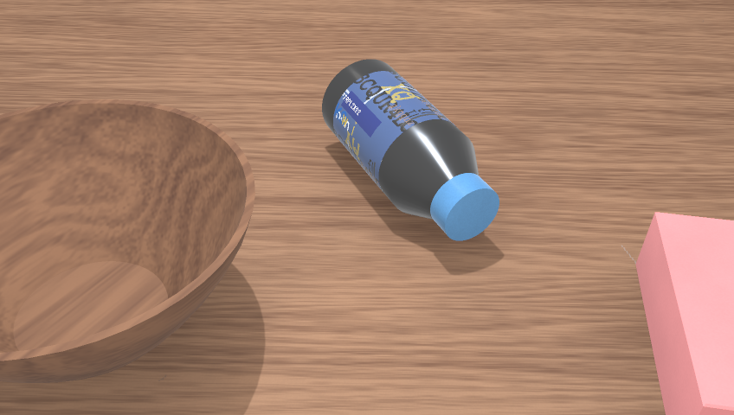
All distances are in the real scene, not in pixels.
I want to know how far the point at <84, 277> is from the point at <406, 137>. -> ~16 centimeters
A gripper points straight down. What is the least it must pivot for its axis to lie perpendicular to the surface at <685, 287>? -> ~0°
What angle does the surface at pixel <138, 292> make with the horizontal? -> ~0°
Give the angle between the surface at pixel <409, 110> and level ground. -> ~4°
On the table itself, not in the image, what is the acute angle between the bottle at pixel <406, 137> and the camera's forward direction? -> ~28°
